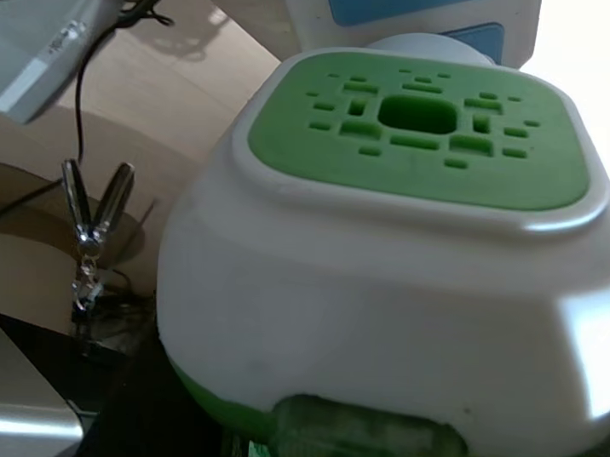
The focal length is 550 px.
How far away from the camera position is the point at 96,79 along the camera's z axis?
1206 mm

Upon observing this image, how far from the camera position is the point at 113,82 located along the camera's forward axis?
122.4cm

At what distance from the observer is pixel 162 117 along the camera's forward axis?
1332 mm

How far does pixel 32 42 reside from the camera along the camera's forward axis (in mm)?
764

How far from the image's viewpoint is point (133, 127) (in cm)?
134.7

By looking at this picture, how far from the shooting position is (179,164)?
1.477 meters

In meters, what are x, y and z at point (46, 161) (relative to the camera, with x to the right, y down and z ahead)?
(-0.652, -0.170, 1.392)

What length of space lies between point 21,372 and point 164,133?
3.742ft

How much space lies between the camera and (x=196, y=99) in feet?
4.261

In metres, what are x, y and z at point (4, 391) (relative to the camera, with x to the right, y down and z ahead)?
(-0.154, 0.084, 0.286)

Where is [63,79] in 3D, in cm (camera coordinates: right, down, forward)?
(-36.3, -22.4, 82.5)

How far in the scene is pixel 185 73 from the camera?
1.227 meters

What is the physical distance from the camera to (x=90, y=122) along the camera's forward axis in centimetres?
131.4
